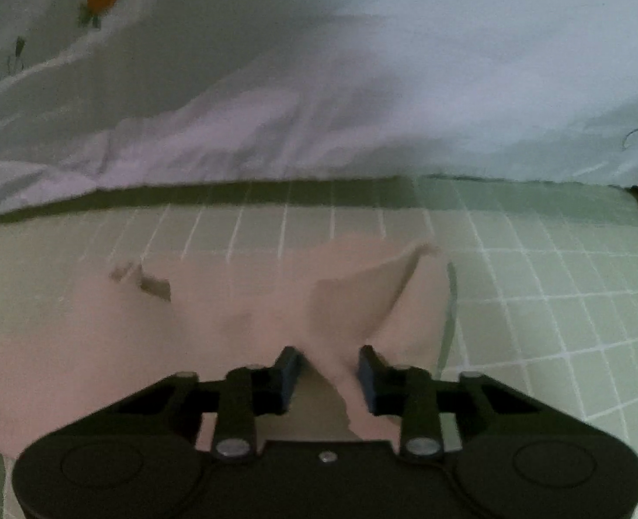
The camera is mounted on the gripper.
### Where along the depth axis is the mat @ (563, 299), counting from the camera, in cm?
Looks like 18 cm.

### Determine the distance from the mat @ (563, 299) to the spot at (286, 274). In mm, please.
About 196 mm, straight-line.

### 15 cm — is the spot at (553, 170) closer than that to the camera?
No.

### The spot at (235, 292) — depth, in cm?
About 18 cm from the camera.

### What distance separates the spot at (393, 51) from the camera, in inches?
7 in.

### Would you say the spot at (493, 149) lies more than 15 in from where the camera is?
No.

